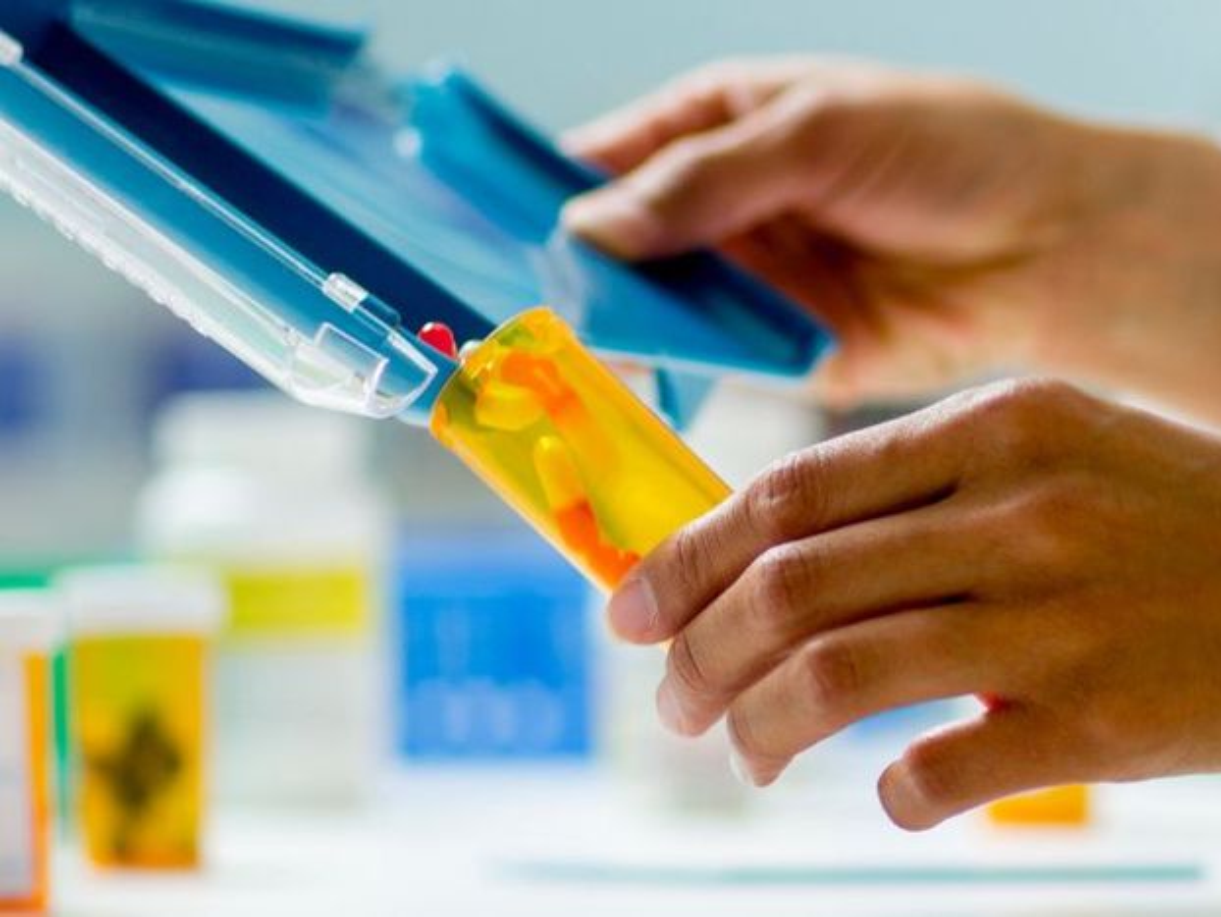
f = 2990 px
What does the amber vial @ [572, 446] measure across? Round it. Don't use digits. Three centimetres
What does the blurred pill bottle @ [279, 586] measure across? Round it. Don't use digits. Seven centimetres
What does the orange pill bottle @ [140, 709] measure across? Round it. Don't use digits. Three centimetres
Longest visible extent of the orange pill bottle @ [140, 709]? Round it. Don't use digits. Eight centimetres
What would a ruler say the blurred pill bottle @ [279, 586] is, lengthwise? Round it. Don't use digits. Twelve centimetres
